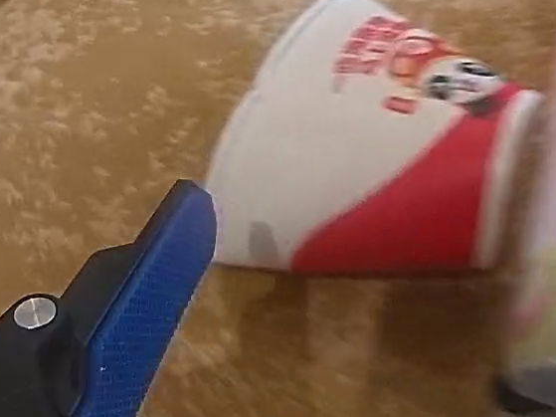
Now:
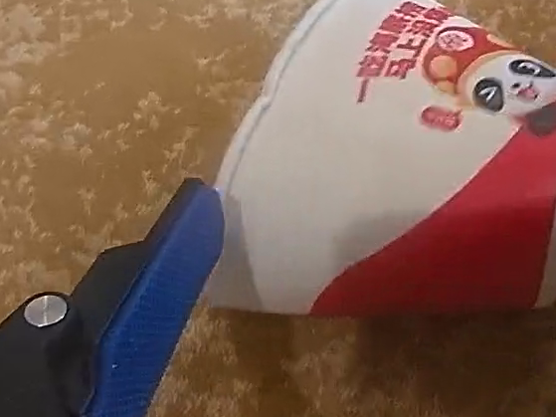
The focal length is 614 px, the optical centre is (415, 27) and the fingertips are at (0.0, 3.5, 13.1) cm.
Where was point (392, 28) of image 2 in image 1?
[363, 36]
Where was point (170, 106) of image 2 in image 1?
[174, 99]
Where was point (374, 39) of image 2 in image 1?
[348, 44]
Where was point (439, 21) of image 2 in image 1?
[403, 32]
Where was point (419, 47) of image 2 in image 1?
[385, 51]
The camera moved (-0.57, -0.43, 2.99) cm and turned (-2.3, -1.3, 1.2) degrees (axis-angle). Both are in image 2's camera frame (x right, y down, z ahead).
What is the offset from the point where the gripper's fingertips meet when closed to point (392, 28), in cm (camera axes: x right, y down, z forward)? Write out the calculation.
Same point in image 1: (363, 36)
Lens distortion: small
Corrected for the turn = (363, 36) rotated by (2.3, 1.3, -1.2) degrees = (377, 12)
Disparity in y = 12 - 28 = -16 px
Pixels from centre = 12 - 27 = -15 px
Depth = (focal length * move down - pixels from centre * move ahead) / disparity = (614 * (-0.43) - (-15) * 2.99) / (-16) = (-264.02 - (-44.85)) / (-16) = -219.17 / (-16) = 13.7 cm
Right of the camera = (x - centre x) * depth / focal length = (392 - 415) * 13.7 / 614 = -0.5 cm
Down from the camera = (y - centre y) * depth / focal length = (28 - 27) * 13.7 / 614 = 0.0 cm
From the fingertips = (right, down, depth) - fingertips = (-0.5, 0.0, 13.7) - (0.0, 3.5, 13.1) = (-0.5, -3.5, 0.6) cm
Between the fingers? no
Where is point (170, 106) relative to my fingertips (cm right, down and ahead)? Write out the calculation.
Same point in image 1: (174, 99)
Lens distortion: noticeable, but triangulation still works here
Corrected for the turn = (174, 99) rotated by (2.3, 1.3, -1.2) degrees = (192, 78)
Disparity in y = 78 - 106 = -28 px
Pixels from centre = 78 - 27 = 51 px
Depth = (focal length * move down - pixels from centre * move ahead) / disparity = (614 * (-0.43) - 51 * 2.99) / (-28) = (-264.02 - 152.49) / (-28) = -416.51 / (-28) = 14.9 cm
Right of the camera: about -6.3 cm
Down from the camera: about 2.1 cm
From the fingertips = (right, down, depth) - fingertips = (-6.3, 2.1, 14.9) - (0.0, 3.5, 13.1) = (-6.3, -1.4, 1.8) cm
Between the fingers? no
